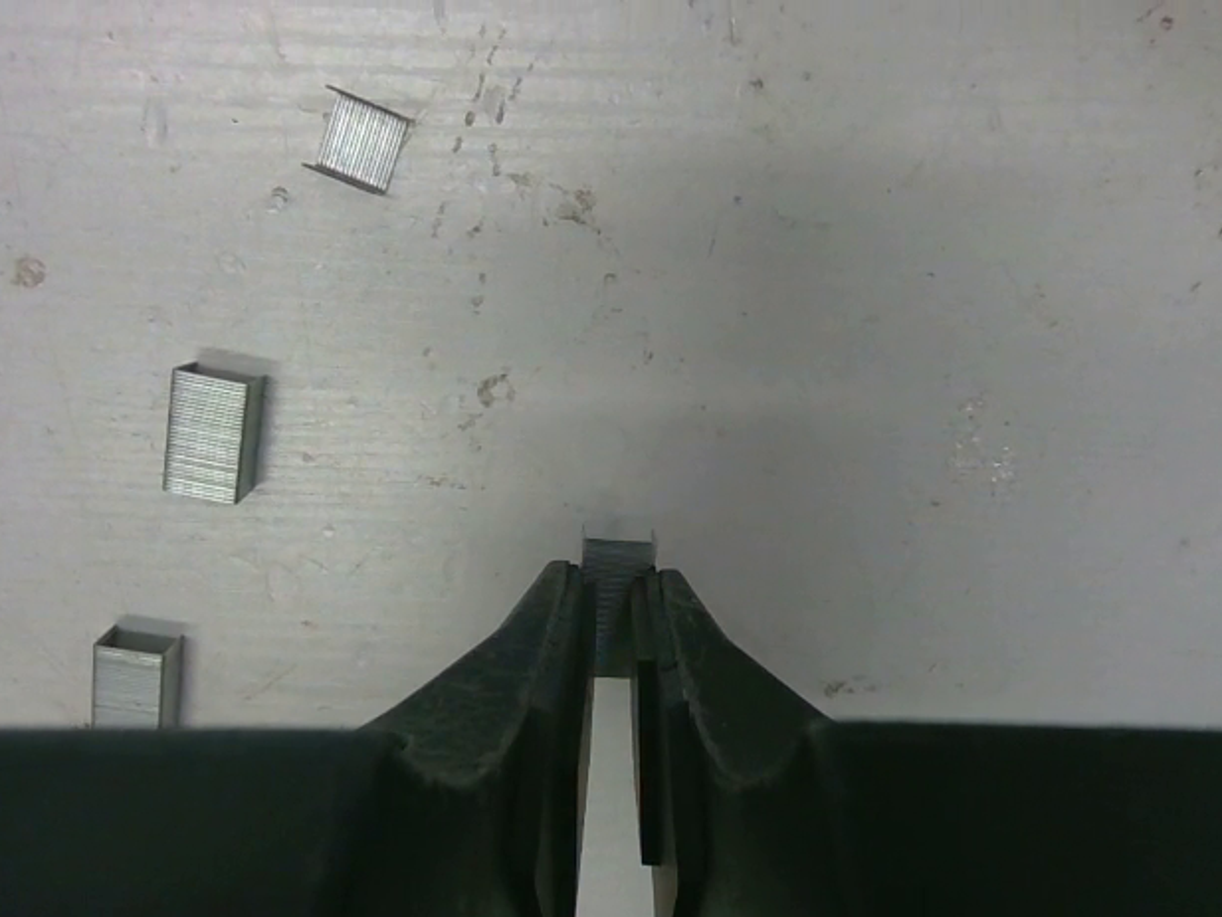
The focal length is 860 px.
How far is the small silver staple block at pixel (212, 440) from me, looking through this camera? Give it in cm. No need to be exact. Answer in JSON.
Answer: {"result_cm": 14}
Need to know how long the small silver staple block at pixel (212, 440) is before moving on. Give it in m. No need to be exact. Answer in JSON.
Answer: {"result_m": 0.02}
